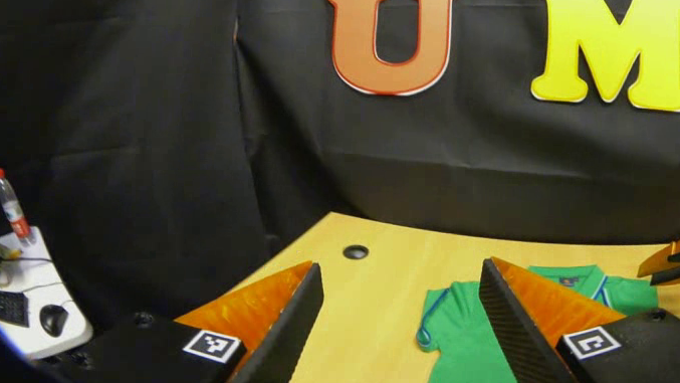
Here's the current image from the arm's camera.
If I'm looking through this camera, how far away is point 172,293? Use a full sentence.

Along the camera's viewing axis, point 172,293 is 30.7 in out.

nearer the camera? point 592,295 or point 353,190
Use a full sentence.

Of point 592,295 and point 353,190, the lower depth value goes to point 592,295.

Any idea how far point 592,295 is from point 397,73? Use a full sentence.

Taking depth into account, point 592,295 and point 397,73 are 23.3 in apart.

Check whether the distance from the camera to point 348,22 is below 10 in. Yes or no?

No

What's nearer the camera in this picture, point 397,73 or point 340,221? Use a full sentence.

Of point 397,73 and point 340,221, the camera is closer to point 397,73.

